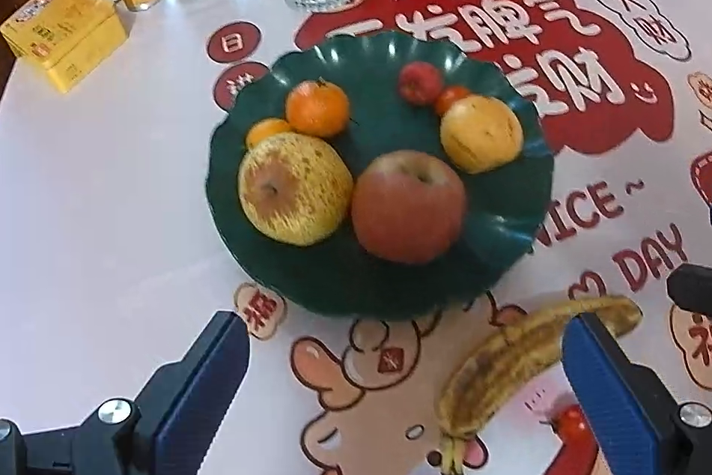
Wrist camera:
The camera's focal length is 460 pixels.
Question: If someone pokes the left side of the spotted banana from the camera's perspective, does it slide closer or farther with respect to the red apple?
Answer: Farther.

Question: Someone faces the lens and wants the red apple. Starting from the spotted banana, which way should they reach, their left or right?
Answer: Right.

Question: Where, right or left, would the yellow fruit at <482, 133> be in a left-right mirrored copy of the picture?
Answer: Left.

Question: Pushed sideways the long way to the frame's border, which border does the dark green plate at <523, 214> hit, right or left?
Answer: Left.

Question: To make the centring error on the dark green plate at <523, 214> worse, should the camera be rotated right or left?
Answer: Left.

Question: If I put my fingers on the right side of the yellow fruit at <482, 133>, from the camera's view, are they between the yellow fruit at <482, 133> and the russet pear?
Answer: No.

